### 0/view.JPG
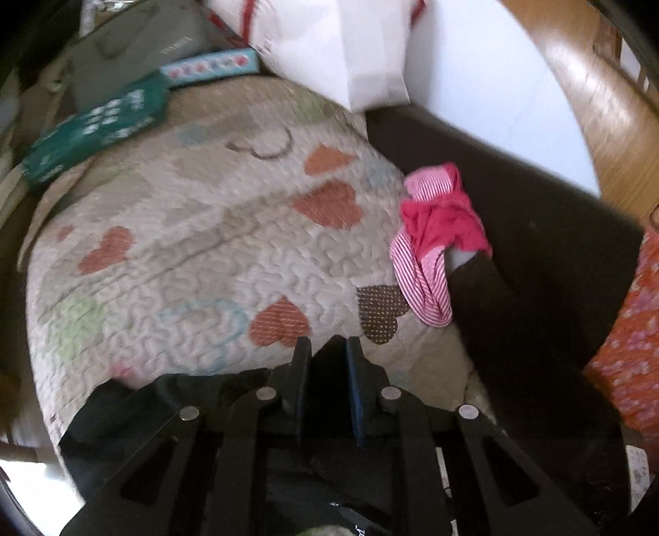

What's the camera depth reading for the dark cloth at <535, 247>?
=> 0.282 meters
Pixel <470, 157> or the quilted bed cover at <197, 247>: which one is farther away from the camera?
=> Pixel <470, 157>
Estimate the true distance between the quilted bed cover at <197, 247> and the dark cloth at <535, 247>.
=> 0.464 meters
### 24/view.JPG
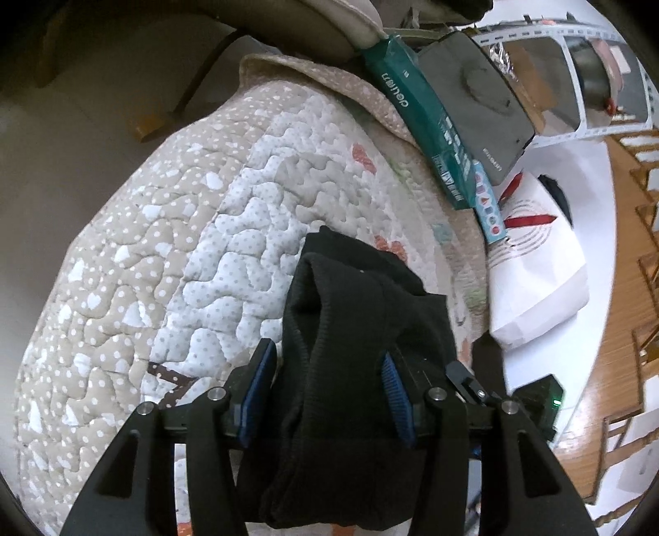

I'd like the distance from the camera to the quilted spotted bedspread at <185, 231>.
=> 0.121 meters
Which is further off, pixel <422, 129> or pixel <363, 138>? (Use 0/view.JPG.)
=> Pixel <363, 138>
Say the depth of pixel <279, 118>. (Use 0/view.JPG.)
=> 0.439 meters
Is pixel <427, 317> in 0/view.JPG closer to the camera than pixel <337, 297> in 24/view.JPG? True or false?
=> False
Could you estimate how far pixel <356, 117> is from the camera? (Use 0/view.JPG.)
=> 0.482 meters
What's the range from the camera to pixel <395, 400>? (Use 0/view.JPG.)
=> 0.071 meters
